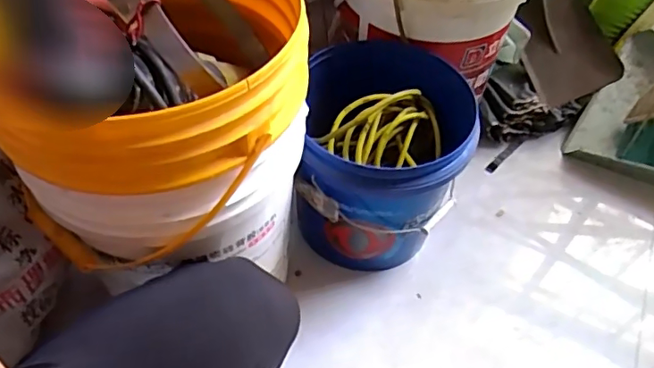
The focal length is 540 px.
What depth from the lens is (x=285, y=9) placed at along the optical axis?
613 millimetres

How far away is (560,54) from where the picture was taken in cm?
111.0

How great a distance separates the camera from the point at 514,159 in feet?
3.448

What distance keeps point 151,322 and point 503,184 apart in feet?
2.504

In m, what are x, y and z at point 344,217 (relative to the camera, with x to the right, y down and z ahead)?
(0.024, 0.047, 0.754)

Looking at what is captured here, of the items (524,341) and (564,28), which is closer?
(524,341)

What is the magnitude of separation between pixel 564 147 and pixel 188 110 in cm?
86.6

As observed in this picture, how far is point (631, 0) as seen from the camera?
113.1 centimetres

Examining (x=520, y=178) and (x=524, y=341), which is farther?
(x=520, y=178)

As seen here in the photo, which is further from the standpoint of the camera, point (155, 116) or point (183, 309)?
point (183, 309)

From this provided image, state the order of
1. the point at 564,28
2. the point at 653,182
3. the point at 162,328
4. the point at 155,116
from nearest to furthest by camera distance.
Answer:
the point at 155,116 < the point at 162,328 < the point at 653,182 < the point at 564,28

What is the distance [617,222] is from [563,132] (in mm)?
632

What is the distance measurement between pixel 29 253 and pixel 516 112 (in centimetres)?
86.0

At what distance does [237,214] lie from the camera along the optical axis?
543 millimetres

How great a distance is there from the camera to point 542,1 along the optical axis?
1112 mm

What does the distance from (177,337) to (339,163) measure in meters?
0.305

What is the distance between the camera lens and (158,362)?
0.441 meters

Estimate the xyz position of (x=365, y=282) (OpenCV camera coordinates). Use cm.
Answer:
(6.2, 15.8, 87.0)

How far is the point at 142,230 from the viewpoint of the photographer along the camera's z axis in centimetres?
51.3

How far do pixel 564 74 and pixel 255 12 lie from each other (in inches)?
29.07

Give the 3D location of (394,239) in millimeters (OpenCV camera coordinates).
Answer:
(98, 81, 791)

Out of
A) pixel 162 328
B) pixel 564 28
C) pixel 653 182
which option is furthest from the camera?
pixel 564 28

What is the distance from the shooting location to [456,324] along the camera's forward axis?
32.35 inches
